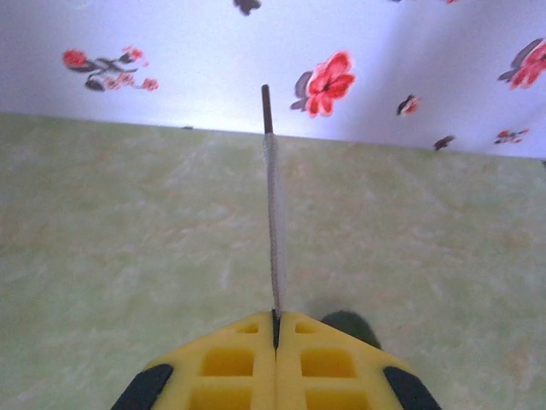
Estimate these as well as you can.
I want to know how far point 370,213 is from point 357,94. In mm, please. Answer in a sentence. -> As the crow flies, point 370,213 to point 357,94 is 192 millimetres.
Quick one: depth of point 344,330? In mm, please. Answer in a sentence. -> By my estimate, point 344,330 is 386 millimetres from the camera.
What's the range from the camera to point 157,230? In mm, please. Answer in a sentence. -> Point 157,230 appears at a camera distance of 443 millimetres.
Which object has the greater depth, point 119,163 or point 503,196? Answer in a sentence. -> Comparing how far point 119,163 and point 503,196 are from the camera, the farther is point 503,196.
